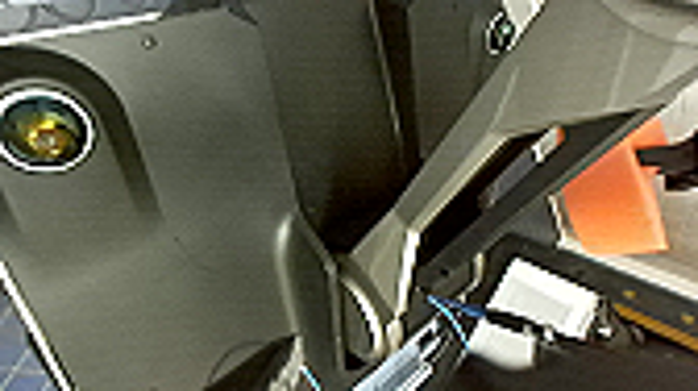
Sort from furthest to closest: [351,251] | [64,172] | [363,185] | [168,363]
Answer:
1. [363,185]
2. [351,251]
3. [168,363]
4. [64,172]

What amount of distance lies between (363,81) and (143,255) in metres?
0.305

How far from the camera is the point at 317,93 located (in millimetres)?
413

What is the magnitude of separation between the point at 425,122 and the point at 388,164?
0.072m

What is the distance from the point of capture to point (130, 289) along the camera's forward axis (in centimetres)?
29.2

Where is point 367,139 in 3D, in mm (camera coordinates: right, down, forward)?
(29, -82, 462)

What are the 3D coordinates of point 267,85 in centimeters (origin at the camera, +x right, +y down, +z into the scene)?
(-6.9, -10.9, 33.5)

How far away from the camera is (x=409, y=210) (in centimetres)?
30.9

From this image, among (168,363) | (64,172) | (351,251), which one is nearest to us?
(64,172)

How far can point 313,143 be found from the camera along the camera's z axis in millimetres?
416

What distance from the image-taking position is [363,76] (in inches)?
17.62

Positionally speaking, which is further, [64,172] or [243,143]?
[243,143]

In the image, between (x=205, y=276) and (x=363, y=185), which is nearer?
(x=205, y=276)

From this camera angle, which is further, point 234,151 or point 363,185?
point 363,185

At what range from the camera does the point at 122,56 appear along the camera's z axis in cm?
25.8

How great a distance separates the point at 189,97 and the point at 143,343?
0.204 meters

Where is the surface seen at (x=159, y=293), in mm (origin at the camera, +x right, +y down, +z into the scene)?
(-153, 72, 307)

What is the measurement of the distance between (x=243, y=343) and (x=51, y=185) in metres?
0.215

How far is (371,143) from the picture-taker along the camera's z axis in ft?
1.532

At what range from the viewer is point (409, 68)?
1.490ft

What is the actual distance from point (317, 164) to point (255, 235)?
11.6cm

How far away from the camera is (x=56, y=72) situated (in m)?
0.236

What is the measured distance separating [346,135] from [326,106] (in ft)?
0.142
